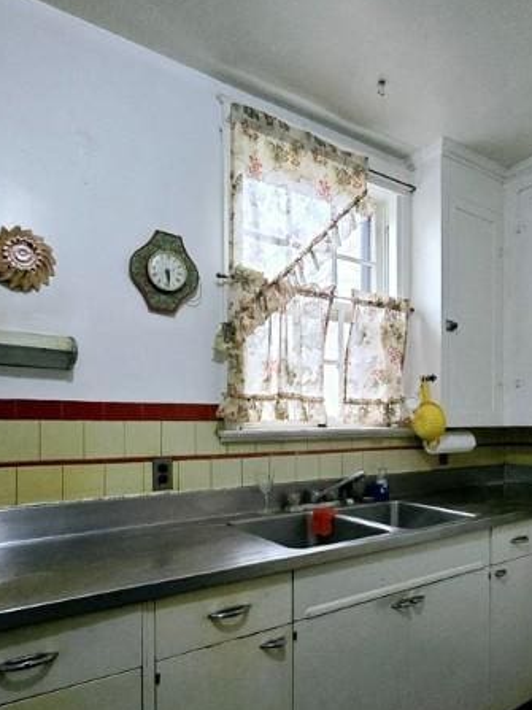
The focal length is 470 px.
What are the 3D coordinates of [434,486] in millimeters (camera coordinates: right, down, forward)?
(871, 687, 2233)

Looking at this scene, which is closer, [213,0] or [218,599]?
[218,599]

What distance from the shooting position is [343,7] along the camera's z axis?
1.58m

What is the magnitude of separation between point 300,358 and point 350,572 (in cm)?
92

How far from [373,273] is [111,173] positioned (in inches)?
48.8

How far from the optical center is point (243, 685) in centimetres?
106

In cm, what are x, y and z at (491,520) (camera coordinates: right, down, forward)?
(84, 62, 157)

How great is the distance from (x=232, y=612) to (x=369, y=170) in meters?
1.97

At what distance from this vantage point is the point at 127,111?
1776 millimetres

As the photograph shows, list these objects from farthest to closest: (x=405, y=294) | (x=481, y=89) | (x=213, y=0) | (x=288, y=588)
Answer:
(x=405, y=294)
(x=481, y=89)
(x=213, y=0)
(x=288, y=588)

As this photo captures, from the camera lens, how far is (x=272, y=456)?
1.84 meters

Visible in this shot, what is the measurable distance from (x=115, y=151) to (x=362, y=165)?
1.05 metres

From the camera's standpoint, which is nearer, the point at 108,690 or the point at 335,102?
the point at 108,690

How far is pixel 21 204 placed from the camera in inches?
61.4

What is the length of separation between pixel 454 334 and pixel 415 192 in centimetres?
73

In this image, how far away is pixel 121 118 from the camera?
5.78 ft

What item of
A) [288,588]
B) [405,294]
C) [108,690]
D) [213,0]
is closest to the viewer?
[108,690]

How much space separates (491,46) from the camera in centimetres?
170

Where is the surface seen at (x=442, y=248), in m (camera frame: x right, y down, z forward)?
(0.84, -0.48, 2.20)

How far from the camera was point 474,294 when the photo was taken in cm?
229

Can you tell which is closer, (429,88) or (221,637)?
(221,637)

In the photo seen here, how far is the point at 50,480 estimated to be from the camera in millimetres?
1449

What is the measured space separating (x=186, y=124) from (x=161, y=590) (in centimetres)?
160
